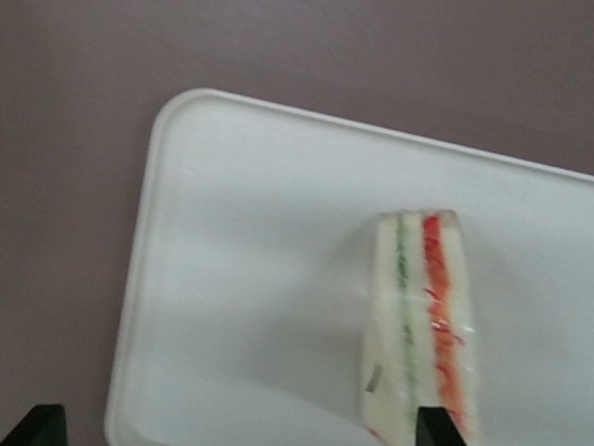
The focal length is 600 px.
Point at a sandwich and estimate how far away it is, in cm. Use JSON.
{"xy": [415, 321], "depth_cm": 34.8}
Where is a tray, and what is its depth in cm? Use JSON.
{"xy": [241, 262], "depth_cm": 38.3}
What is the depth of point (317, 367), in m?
0.40
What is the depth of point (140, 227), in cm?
38.1
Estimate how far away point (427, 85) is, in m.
0.35
